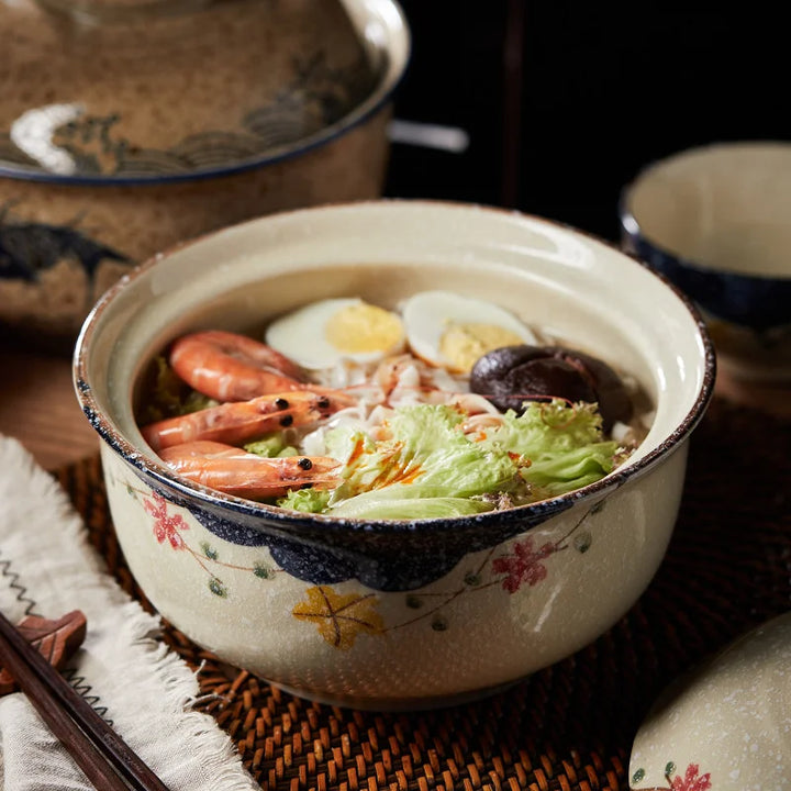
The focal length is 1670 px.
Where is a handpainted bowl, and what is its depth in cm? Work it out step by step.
Position in the image: (396, 570)
Opposite edges: (106, 478), (686, 443)
Size in the image = sqrt((686 - 106)^2 + (478 - 443)^2) = 581 px
Actual size: about 18.5 cm
Distance = focal length * actual size / size in the image = 1670 * 18.5 / 581 = 53.2 cm
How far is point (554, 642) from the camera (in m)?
0.53
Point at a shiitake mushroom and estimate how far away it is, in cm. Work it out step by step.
Position in the image: (550, 380)
Opposite edges: (472, 367), (627, 392)
Size in the image = sqrt((627 - 472)^2 + (392 - 367)^2) = 157 px
Actual size: about 5.7 cm
Distance = focal length * actual size / size in the image = 1670 * 5.7 / 157 = 60.6 cm
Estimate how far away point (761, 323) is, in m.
0.70
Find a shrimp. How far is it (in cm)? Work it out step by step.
Position in the image: (242, 420)
Opposite edges: (143, 437), (343, 402)
Size in the image = sqrt((343 - 143)^2 + (437 - 402)^2) = 203 px
Actual size: about 7.2 cm
Distance = focal length * actual size / size in the image = 1670 * 7.2 / 203 = 59.2 cm
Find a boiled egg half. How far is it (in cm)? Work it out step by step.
Position in the image: (336, 333)
Opposite edges: (265, 336), (403, 330)
Size in the image = sqrt((403 - 265)^2 + (336 - 330)^2) = 138 px
Actual size: about 5.4 cm
Distance = focal length * actual size / size in the image = 1670 * 5.4 / 138 = 65.3 cm
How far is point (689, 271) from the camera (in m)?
0.70
